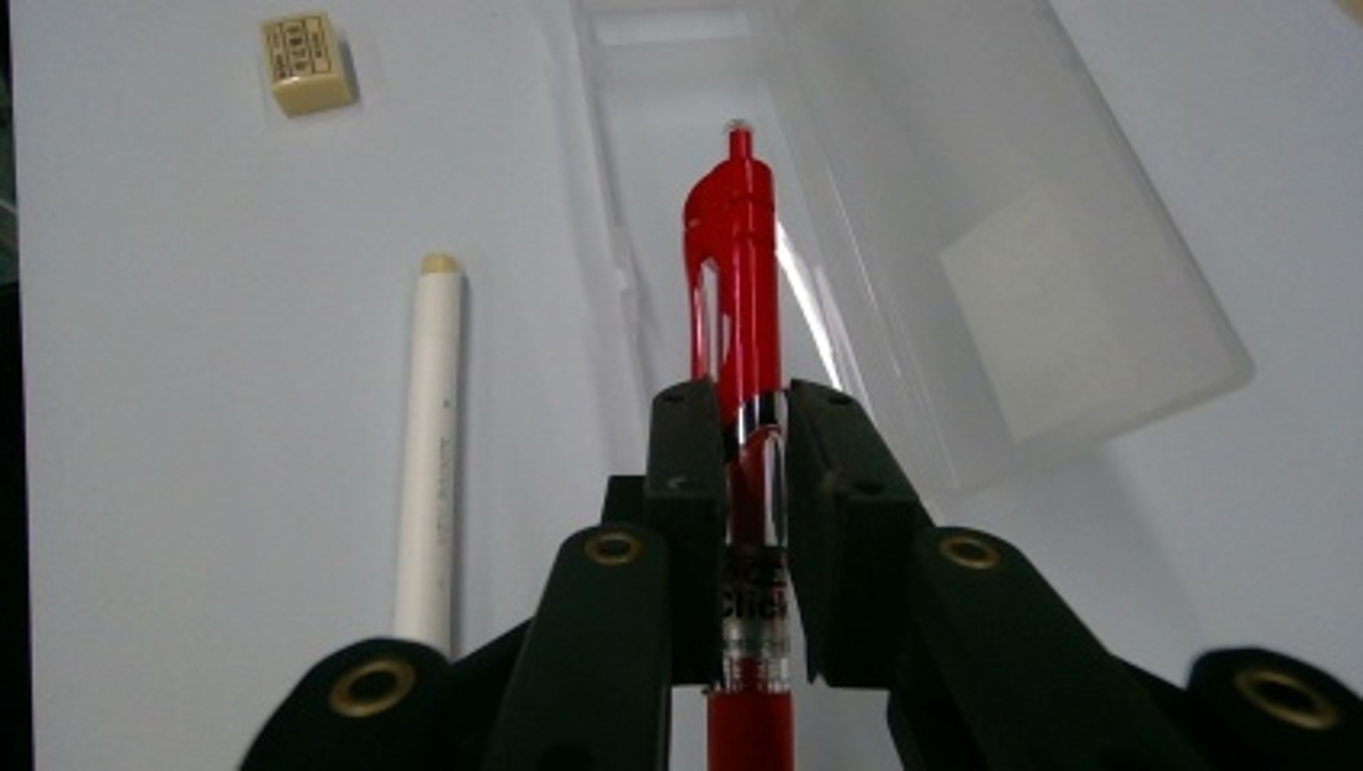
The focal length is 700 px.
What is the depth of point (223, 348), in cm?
20.1
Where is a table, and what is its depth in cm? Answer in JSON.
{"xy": [162, 399], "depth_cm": 19.4}
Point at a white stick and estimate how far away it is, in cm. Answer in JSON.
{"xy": [432, 448], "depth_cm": 18.4}
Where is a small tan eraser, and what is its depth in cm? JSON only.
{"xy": [306, 62], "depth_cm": 23.1}
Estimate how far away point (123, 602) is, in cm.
17.2
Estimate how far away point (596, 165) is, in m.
0.236
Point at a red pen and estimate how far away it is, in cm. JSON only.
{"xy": [740, 322], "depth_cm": 10.4}
